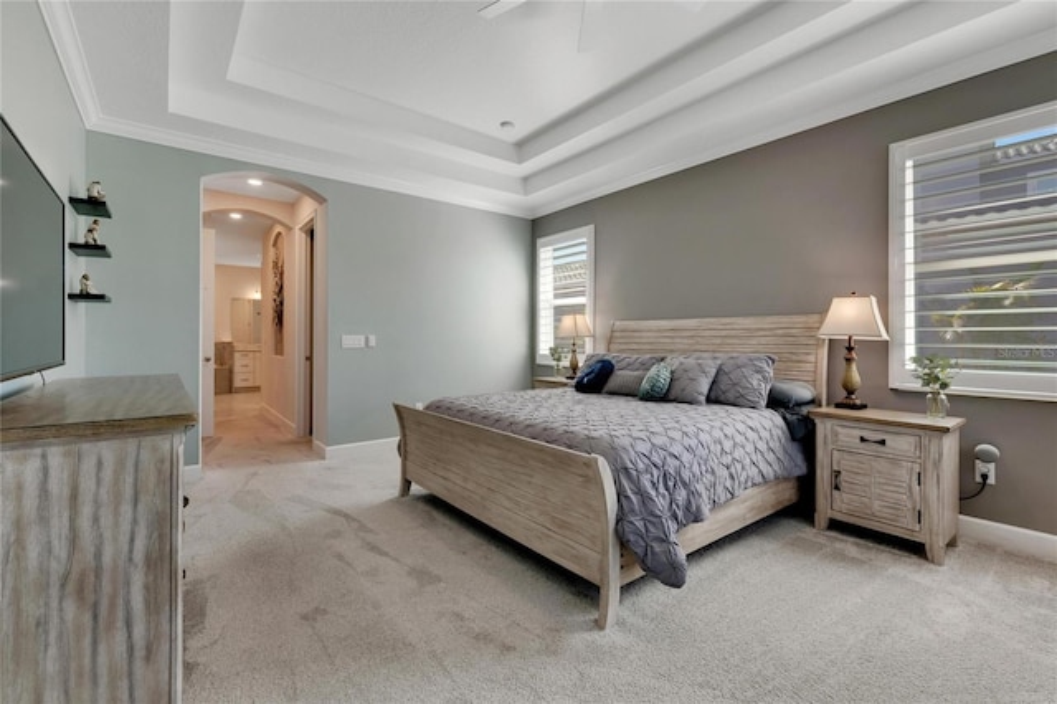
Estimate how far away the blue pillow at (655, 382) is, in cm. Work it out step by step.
Edge pixels: (666, 360), (651, 401)
Physical span: about 30.0 cm
Apparent span = sqrt((666 - 651)^2 + (401 - 360)^2) = 44 px
Focal length: about 490 px
Distance = focal length * physical span / apparent span = 490 * 30.0 / 44 = 334.1 cm
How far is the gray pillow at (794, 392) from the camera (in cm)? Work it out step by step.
Edge pixels: (768, 394), (816, 394)
Physical span: about 30.8 cm
Apparent span = 816 - 768 = 48 px
Distance = focal length * physical span / apparent span = 490 * 30.8 / 48 = 314.4 cm
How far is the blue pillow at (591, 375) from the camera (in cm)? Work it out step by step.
Edge pixels: (610, 360), (578, 392)
Physical span: about 35.4 cm
Apparent span = sqrt((610 - 578)^2 + (392 - 360)^2) = 45 px
Distance = focal length * physical span / apparent span = 490 * 35.4 / 45 = 385.5 cm
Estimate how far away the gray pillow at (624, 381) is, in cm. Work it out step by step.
Edge pixels: (602, 391), (646, 371)
Physical span: about 35.9 cm
Apparent span = sqrt((646 - 602)^2 + (391 - 371)^2) = 48 px
Distance = focal length * physical span / apparent span = 490 * 35.9 / 48 = 366.5 cm
